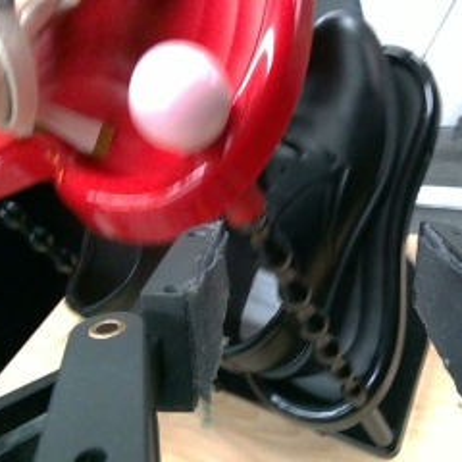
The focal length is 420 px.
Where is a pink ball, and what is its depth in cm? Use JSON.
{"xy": [178, 95], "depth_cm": 12.1}
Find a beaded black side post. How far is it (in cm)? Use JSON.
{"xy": [305, 297], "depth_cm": 20.3}
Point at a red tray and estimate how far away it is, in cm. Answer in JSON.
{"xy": [164, 191], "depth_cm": 14.7}
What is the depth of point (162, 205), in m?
0.147
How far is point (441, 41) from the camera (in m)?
2.061
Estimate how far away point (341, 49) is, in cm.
30.8
